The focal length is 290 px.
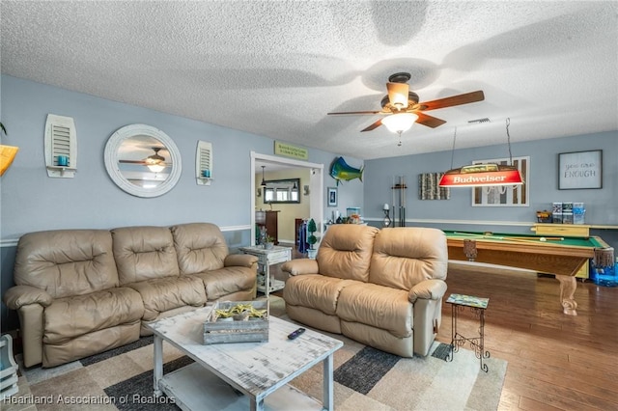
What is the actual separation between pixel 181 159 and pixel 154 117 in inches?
23.6

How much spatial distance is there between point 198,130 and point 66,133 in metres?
1.50

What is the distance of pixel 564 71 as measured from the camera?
2.57 m

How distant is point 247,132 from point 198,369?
139 inches

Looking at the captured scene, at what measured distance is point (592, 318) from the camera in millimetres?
3148

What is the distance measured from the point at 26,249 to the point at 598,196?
7612mm

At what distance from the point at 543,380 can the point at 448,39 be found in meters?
2.52

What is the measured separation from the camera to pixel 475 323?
10.0ft

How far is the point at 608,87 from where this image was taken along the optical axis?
9.56ft

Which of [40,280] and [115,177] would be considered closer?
[40,280]

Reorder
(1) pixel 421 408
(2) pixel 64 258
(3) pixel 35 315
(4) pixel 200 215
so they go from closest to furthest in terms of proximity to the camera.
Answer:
(1) pixel 421 408 → (3) pixel 35 315 → (2) pixel 64 258 → (4) pixel 200 215

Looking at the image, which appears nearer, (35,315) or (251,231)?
(35,315)

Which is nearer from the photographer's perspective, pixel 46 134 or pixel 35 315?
pixel 35 315

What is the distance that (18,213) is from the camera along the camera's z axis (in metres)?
2.70

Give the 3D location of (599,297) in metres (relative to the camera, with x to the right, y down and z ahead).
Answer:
(3.86, 1.23, 3.86)

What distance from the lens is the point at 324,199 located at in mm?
6211

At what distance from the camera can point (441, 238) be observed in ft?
9.20

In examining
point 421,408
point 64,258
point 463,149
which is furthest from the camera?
point 463,149

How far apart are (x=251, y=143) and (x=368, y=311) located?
3.32m

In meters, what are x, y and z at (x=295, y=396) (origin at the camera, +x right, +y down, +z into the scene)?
(-0.08, 1.15, 1.75)

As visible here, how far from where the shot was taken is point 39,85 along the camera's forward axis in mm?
2812

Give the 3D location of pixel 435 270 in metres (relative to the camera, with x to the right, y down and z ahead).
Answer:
(1.17, 0.60, 2.68)

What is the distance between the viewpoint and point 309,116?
12.6ft
